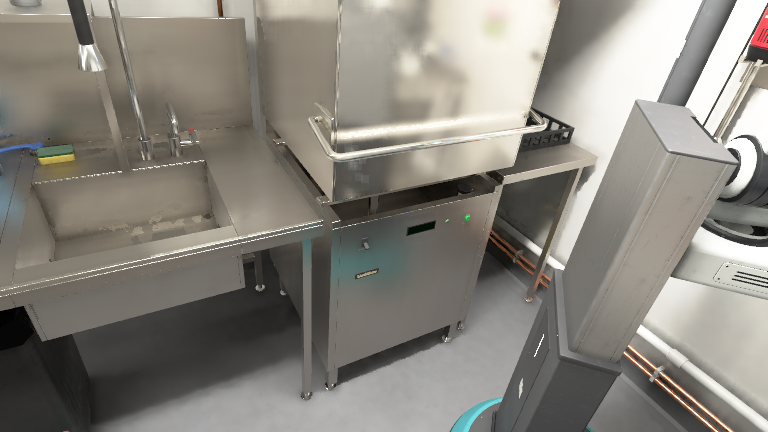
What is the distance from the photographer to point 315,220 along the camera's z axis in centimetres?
124.8

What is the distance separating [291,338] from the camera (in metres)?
2.005

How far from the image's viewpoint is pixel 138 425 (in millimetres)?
1609

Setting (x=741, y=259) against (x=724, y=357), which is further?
(x=724, y=357)

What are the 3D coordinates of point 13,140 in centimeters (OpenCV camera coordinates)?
(-122.2, -24.9, 143.8)

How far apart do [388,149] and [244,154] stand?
0.677 metres

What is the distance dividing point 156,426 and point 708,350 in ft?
6.892

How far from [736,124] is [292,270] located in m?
1.698

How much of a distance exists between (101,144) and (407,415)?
1.528 m

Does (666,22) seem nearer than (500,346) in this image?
Yes

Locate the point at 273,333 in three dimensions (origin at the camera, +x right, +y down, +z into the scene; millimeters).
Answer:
(-512, 544, 2019)

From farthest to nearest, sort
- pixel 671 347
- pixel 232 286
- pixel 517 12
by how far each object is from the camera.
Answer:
pixel 671 347 > pixel 232 286 > pixel 517 12

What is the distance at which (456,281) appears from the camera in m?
1.790

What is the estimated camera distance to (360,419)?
67.27 inches

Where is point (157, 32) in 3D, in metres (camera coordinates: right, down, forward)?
(-0.765, -0.620, 1.473)

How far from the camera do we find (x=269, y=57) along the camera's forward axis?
1485mm

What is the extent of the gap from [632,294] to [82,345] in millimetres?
2093

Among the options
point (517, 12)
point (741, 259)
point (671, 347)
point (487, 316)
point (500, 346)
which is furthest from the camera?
point (487, 316)

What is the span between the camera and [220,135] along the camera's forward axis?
1.690 m

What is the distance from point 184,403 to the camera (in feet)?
5.564

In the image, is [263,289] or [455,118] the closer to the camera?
[455,118]

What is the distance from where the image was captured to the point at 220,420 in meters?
1.653

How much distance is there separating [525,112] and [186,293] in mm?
1184
